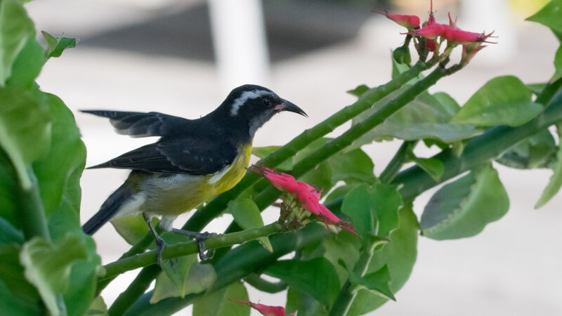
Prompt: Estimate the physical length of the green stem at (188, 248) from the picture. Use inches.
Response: My estimate is 3.1 in.

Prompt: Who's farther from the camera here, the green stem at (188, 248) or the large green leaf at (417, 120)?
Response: The large green leaf sits farther back.

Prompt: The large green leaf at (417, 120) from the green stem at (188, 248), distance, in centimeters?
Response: Approximately 14.6 cm.

